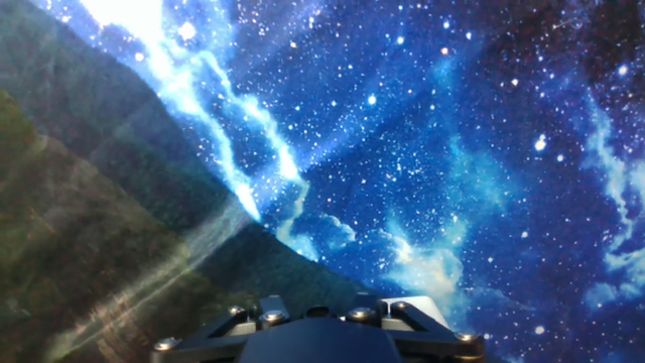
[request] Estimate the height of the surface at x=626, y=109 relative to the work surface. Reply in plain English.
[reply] It's 0.0 centimetres up.
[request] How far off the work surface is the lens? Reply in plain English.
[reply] It's 28.8 centimetres up.
